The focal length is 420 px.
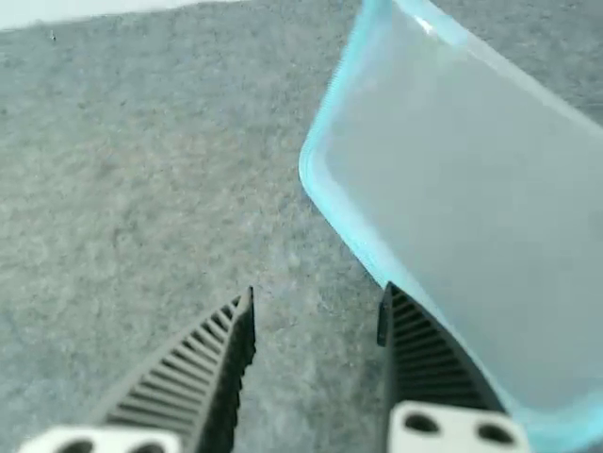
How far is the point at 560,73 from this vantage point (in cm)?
28.0

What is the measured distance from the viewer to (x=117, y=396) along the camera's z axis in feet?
0.268

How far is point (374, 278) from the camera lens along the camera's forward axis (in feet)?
0.746

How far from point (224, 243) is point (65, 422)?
0.123m

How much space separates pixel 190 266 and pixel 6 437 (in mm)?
127

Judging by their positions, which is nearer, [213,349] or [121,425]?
[121,425]

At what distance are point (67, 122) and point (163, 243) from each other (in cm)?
13.4

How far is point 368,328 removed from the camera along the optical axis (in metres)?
0.221

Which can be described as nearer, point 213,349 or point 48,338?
point 213,349

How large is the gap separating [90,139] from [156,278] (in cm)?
12.6

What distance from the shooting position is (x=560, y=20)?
299 millimetres

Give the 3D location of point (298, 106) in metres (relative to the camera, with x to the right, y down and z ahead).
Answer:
(-0.002, -0.084, 0.293)

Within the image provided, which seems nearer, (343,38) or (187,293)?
(187,293)

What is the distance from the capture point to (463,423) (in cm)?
7.3

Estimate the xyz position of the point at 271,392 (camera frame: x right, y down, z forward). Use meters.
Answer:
(-0.015, 0.081, 0.213)

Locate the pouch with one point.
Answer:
[471,189]

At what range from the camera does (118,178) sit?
11.16 inches

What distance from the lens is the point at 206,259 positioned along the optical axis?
0.818 feet
